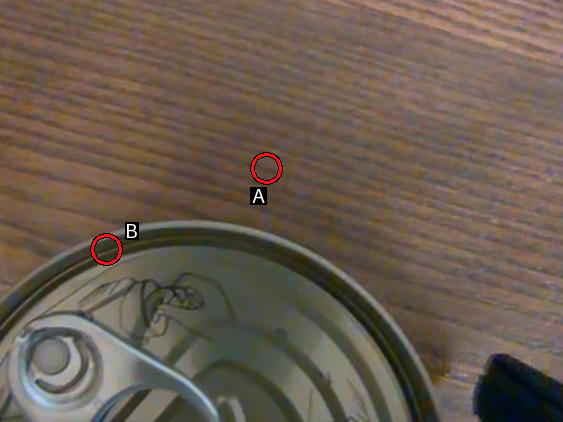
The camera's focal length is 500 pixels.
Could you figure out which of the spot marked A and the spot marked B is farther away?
spot marked A
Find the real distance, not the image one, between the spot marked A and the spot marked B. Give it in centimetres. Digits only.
4.8
